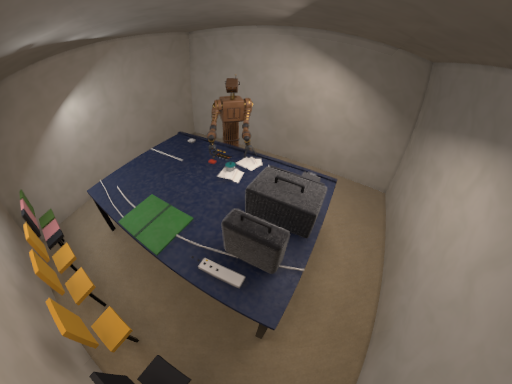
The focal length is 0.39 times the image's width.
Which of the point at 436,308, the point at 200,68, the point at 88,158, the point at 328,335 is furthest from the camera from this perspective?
the point at 200,68

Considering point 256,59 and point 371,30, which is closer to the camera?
point 371,30

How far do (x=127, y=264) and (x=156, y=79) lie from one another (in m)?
3.40

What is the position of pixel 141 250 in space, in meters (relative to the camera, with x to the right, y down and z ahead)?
(-1.473, 0.752, 2.227)

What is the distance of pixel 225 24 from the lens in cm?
262.5

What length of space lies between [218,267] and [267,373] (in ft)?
3.81

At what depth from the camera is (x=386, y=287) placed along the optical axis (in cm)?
180.2

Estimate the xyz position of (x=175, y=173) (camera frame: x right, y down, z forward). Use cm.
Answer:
(-96.1, -22.1, 226.7)

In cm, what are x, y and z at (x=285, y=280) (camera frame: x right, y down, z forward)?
(21.2, 63.7, 134.4)

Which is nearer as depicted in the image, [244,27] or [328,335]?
[328,335]

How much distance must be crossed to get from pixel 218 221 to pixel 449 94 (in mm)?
2877

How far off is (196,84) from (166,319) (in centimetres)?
453.1

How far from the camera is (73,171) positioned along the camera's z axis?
238.3 centimetres

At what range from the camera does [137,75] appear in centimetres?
283.3

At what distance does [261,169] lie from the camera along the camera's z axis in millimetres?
2401

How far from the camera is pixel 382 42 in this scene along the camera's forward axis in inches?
77.44

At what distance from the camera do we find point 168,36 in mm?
2940

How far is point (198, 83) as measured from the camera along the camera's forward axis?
4.03 metres

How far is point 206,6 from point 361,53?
2330mm

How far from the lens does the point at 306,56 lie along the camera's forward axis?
2.73 meters

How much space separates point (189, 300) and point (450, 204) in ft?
8.69

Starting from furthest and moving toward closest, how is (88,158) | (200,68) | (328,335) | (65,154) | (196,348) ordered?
(200,68)
(88,158)
(65,154)
(328,335)
(196,348)

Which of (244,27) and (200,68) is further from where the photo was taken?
(200,68)
